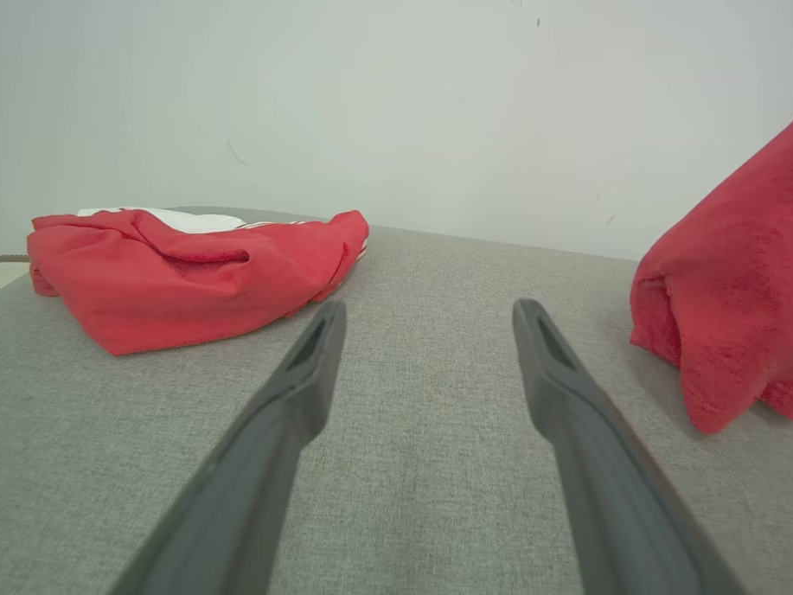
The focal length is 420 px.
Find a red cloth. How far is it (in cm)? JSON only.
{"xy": [160, 286], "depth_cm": 22.9}
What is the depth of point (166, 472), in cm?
18.2
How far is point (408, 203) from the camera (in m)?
0.615
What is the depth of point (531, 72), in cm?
54.1
